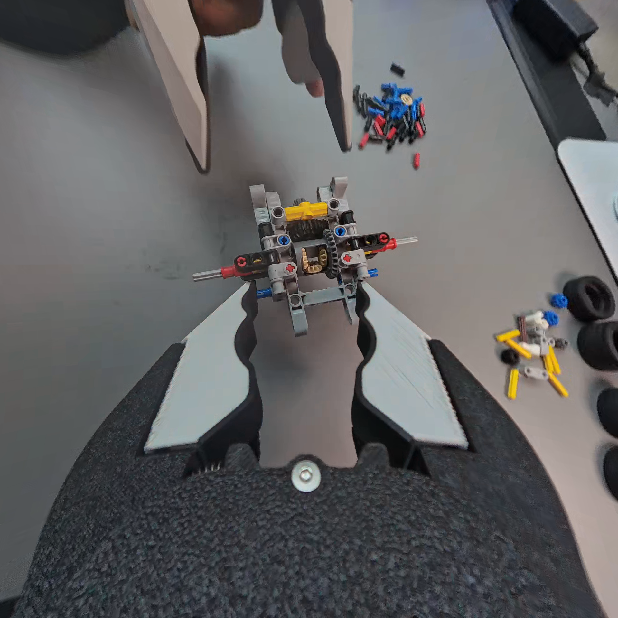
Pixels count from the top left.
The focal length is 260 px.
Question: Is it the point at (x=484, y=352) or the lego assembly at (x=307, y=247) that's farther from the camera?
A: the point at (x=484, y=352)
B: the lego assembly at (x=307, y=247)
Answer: A

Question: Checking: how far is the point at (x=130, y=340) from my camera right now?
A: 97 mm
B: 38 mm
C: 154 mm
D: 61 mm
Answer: C

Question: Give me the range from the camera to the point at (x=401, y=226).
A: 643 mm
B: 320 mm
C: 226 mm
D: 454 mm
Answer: C

